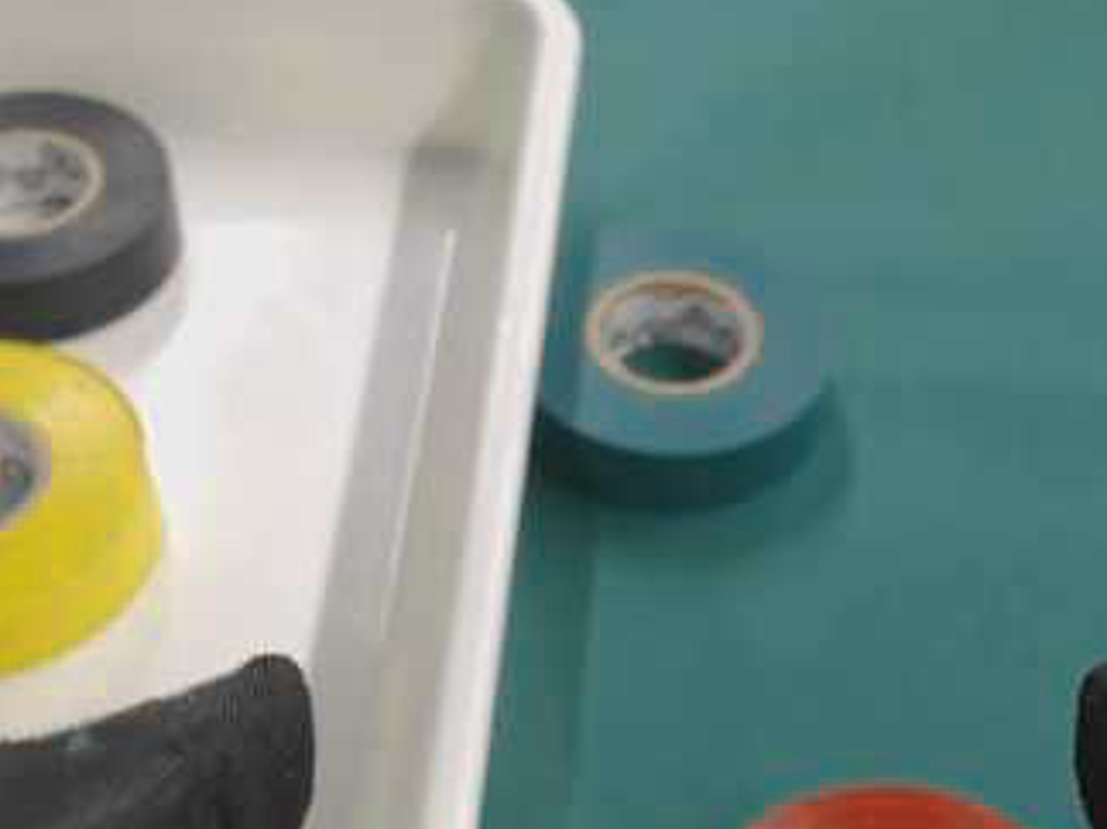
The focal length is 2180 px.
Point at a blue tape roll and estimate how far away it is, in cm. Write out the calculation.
Position in the image: (646, 436)
Endpoints: (563, 332), (814, 433)
Apparent size = √((814 - 563)² + (433 - 332)²) = 271 px
True size ≈ 5.8 cm
Distance = focal length · true size / apparent size = 2180 · 5.8 / 271 = 46.7 cm
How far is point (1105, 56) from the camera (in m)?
0.563
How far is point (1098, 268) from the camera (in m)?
0.512
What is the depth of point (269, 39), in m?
0.510
